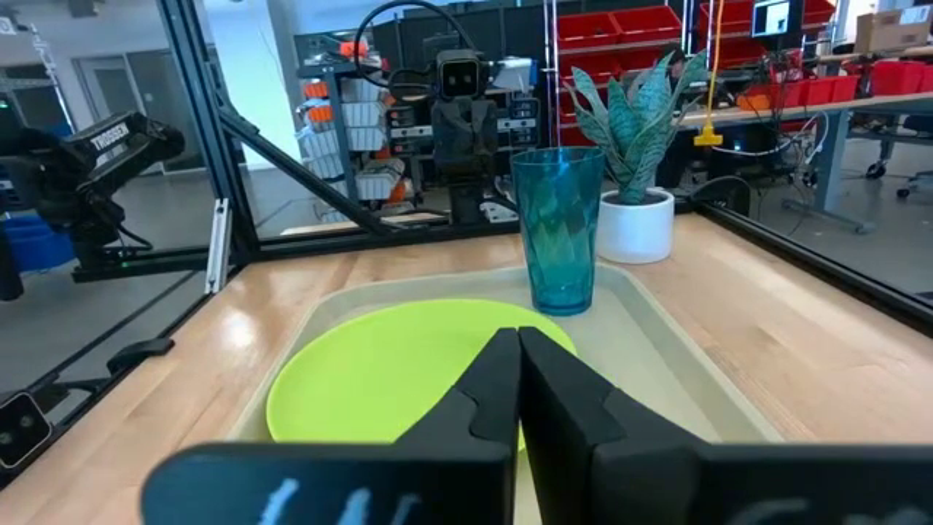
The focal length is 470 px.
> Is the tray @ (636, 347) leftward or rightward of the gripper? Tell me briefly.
Easy: right.
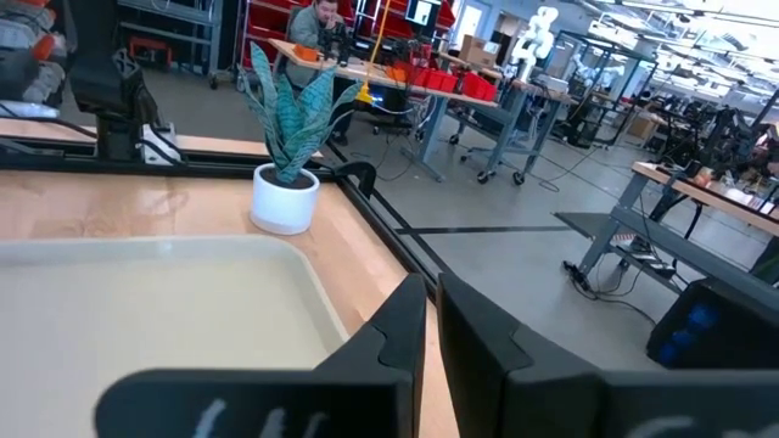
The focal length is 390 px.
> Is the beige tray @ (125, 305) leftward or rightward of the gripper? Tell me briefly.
Easy: left.
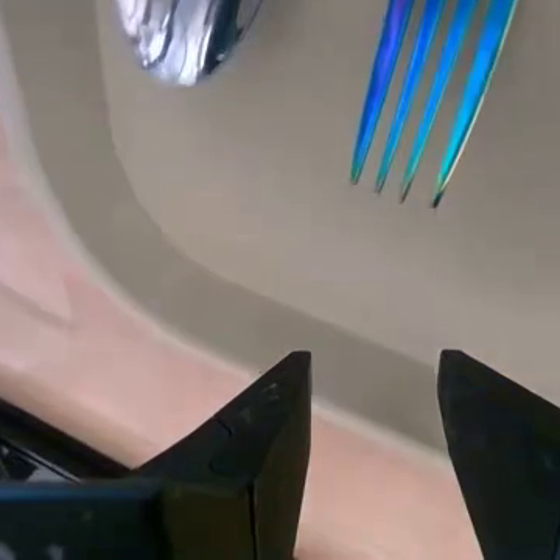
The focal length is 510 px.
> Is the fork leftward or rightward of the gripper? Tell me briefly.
Easy: right.
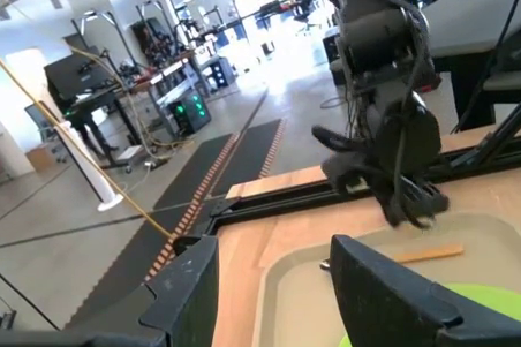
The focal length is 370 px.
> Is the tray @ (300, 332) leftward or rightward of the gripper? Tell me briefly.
Easy: right.
